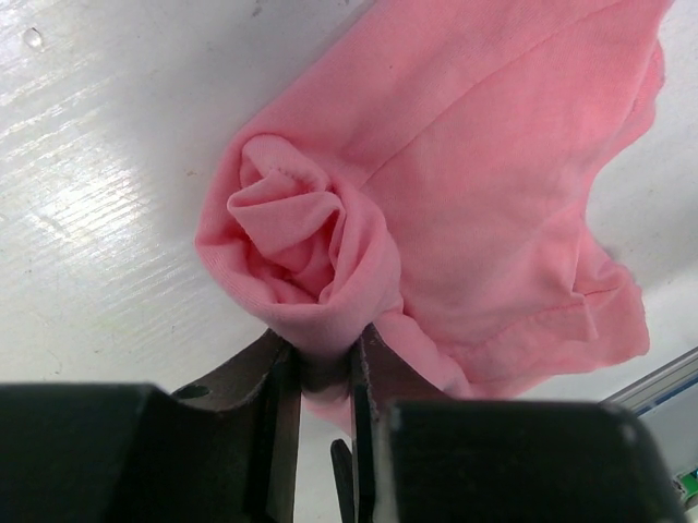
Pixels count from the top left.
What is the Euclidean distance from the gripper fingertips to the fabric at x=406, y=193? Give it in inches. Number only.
1.9
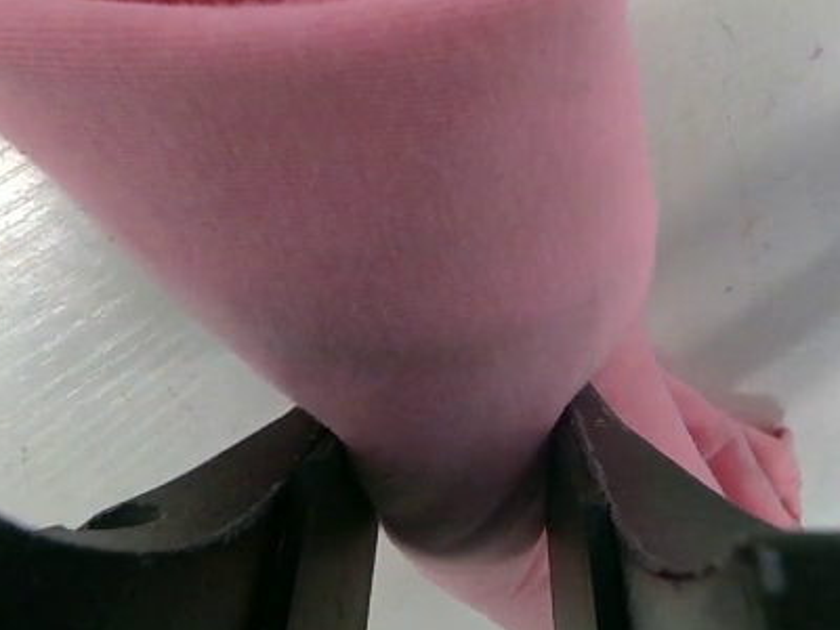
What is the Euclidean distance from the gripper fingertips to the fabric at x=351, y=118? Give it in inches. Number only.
2.8
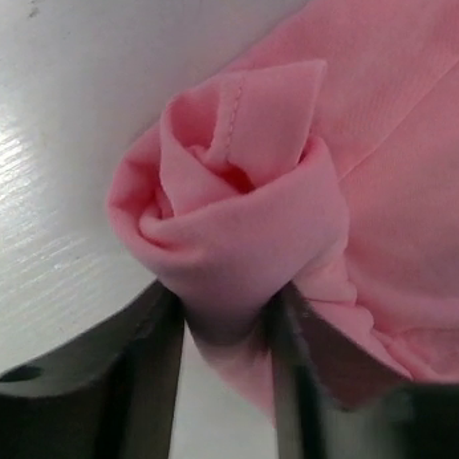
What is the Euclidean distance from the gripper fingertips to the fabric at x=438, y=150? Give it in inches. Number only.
2.8
